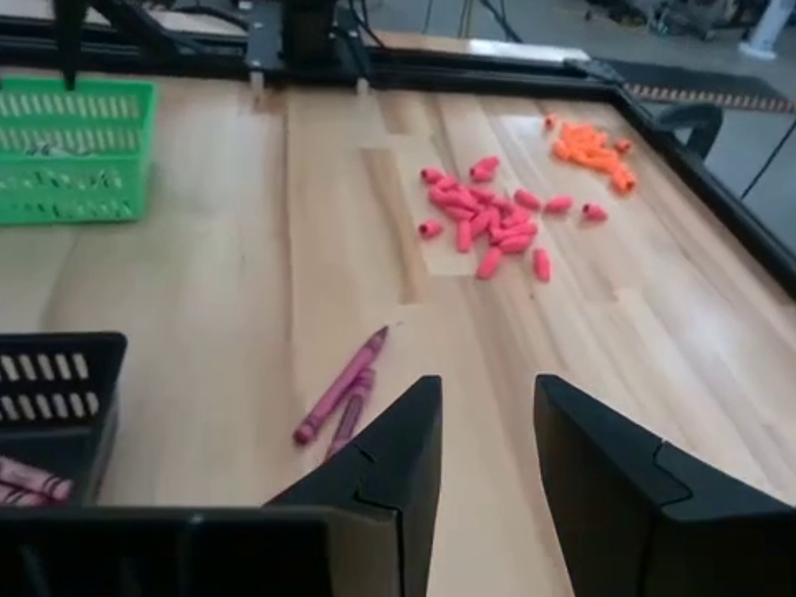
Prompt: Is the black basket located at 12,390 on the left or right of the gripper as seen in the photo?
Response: left

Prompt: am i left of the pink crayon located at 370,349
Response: No

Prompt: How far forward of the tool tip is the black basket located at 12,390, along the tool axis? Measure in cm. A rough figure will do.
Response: 11

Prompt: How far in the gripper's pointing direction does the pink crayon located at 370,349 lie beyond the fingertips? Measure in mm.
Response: 190

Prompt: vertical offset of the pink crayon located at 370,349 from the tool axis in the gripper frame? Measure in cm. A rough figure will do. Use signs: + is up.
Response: -8

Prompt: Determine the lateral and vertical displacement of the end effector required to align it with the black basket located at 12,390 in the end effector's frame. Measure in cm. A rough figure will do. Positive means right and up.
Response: (-20, -7)

